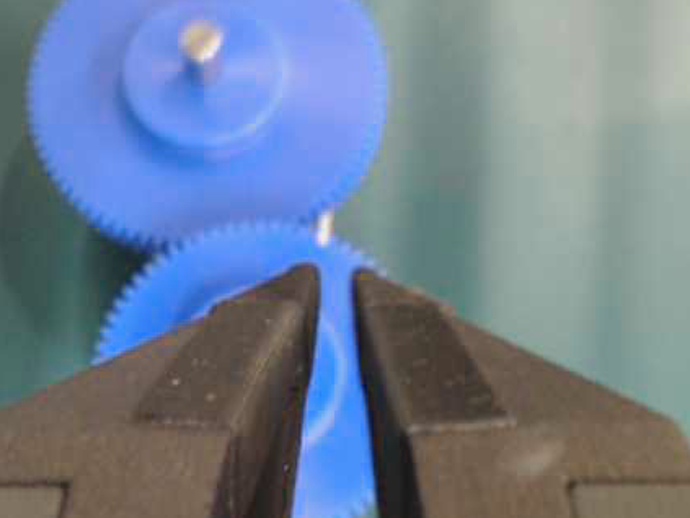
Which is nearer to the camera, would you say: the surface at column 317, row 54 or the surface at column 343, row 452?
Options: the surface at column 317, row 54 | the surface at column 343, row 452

the surface at column 343, row 452

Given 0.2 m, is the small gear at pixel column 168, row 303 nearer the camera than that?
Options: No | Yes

No

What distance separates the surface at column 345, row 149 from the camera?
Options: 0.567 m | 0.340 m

0.340 m

